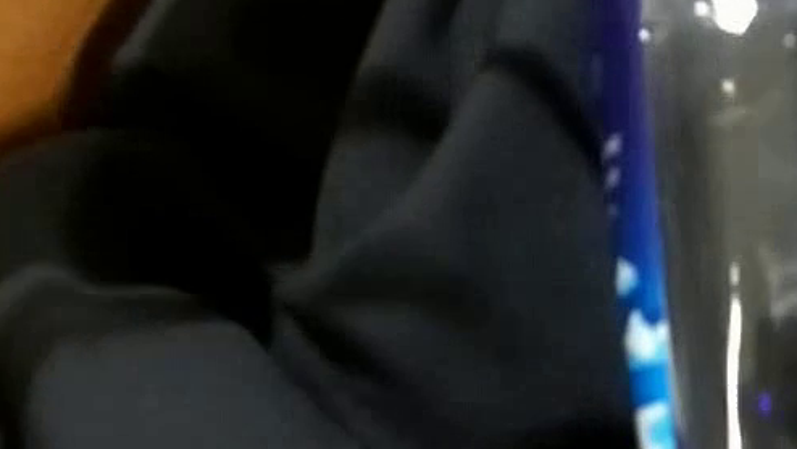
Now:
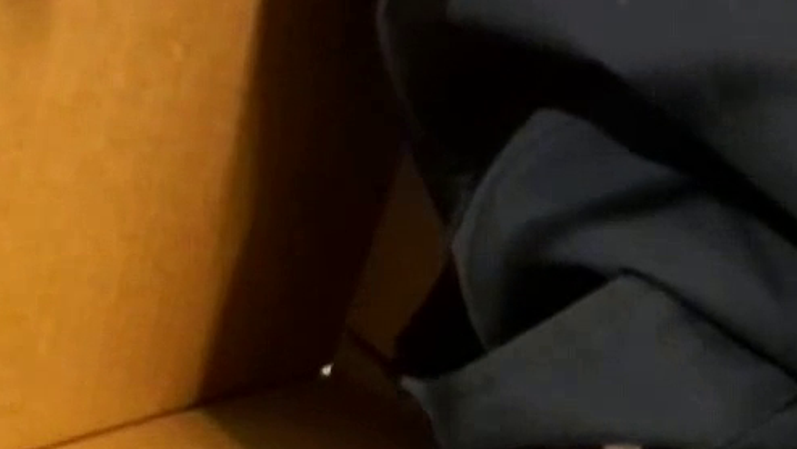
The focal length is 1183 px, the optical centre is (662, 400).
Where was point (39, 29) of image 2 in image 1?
out of view
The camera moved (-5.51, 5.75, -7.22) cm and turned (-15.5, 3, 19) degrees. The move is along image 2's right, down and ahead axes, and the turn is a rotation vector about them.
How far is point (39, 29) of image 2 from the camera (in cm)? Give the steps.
Match in image 1: out of view, so can't triangulate
Estimated depth ≈ 20.6 cm
